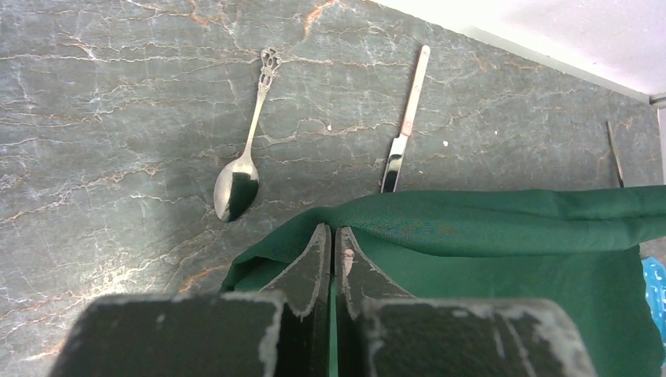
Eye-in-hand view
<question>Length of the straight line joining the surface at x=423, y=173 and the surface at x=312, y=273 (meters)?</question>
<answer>It's about 0.321 meters.</answer>
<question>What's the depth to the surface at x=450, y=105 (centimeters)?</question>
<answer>The surface at x=450, y=105 sits about 42.2 centimeters away.</answer>
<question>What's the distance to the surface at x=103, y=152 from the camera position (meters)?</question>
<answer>The surface at x=103, y=152 sits about 0.248 meters away.</answer>
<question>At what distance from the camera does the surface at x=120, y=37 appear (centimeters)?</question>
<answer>Maybe 25.8 centimeters.</answer>
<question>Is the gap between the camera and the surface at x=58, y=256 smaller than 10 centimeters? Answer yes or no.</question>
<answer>no</answer>
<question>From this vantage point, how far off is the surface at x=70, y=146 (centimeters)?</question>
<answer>Estimated at 23.9 centimeters.</answer>
